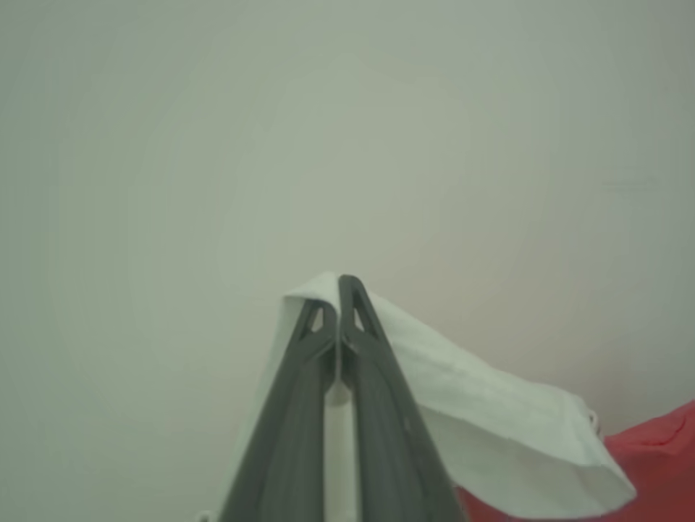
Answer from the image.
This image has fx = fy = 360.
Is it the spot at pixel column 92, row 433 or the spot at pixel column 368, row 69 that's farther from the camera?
The more distant is the spot at pixel column 368, row 69.
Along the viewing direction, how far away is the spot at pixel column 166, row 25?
Approximately 30.0 centimeters.
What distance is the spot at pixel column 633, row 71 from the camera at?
The spot at pixel column 633, row 71 sits about 44.4 centimeters away.
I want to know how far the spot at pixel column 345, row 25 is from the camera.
35.5 centimeters.
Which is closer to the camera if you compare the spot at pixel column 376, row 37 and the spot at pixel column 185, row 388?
That's the spot at pixel column 185, row 388.
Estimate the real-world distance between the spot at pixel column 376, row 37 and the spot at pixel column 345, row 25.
That's roughly 3.4 centimeters.
